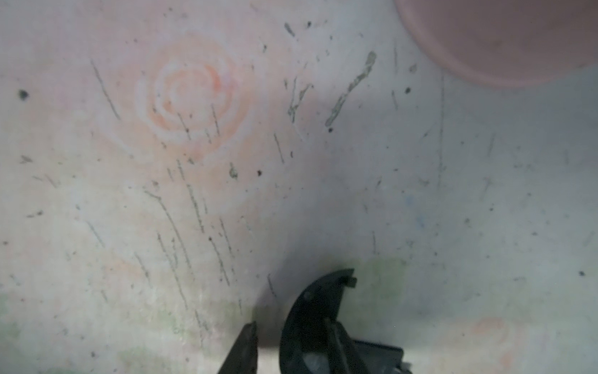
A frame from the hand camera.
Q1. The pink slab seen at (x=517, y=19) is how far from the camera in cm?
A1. 7.2 centimeters

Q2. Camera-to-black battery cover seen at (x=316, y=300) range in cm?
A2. 9.3 centimeters

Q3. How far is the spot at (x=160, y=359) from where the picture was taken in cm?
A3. 9.5 centimeters

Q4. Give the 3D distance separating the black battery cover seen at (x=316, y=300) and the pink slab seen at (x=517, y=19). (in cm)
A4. 10.3 centimeters

